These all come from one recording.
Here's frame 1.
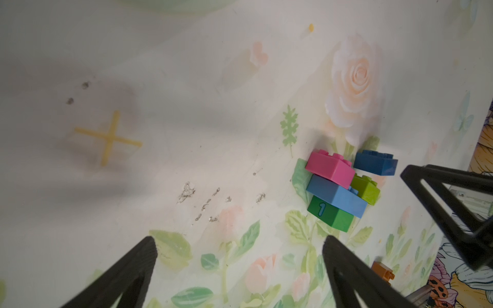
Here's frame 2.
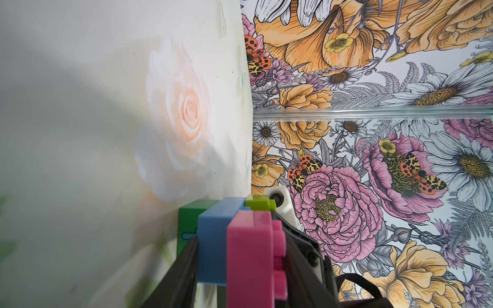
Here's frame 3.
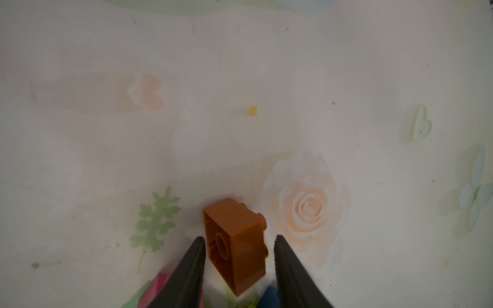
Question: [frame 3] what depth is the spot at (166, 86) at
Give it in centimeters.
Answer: 9.6

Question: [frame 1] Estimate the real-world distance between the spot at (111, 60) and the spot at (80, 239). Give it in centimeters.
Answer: 10.4

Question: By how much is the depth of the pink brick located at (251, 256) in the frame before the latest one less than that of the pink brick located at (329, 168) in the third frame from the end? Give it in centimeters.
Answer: 9.6

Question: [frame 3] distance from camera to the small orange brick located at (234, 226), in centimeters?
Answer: 8.4

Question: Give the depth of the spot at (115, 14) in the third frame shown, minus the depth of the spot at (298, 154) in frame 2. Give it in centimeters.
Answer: -67.0

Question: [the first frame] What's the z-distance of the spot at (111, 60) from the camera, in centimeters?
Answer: 9.9

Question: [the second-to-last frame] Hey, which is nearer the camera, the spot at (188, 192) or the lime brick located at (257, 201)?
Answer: spot at (188, 192)

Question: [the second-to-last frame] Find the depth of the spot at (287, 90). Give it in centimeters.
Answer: 66.3

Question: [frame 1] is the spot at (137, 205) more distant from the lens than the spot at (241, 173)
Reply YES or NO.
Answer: NO

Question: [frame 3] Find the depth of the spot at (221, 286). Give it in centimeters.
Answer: 12.1

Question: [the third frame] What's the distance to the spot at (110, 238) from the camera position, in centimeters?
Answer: 9.4

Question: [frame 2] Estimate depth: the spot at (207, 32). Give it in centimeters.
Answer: 15.1

